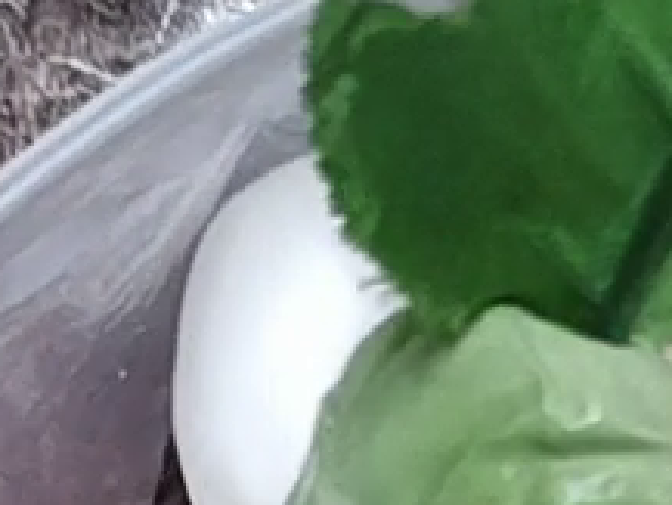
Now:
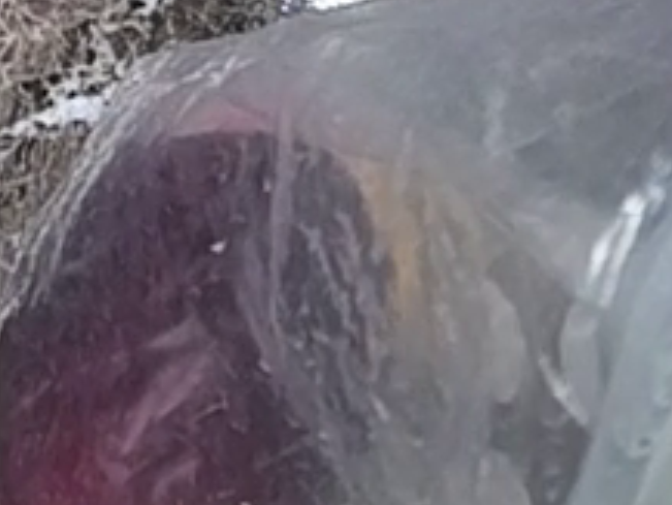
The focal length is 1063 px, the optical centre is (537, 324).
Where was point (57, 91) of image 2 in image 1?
out of view
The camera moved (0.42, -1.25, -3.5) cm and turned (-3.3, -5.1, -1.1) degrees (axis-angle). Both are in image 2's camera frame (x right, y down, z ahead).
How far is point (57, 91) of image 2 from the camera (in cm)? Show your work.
In image 1: out of view, so can't triangulate
Depth by eye: about 26.2 cm
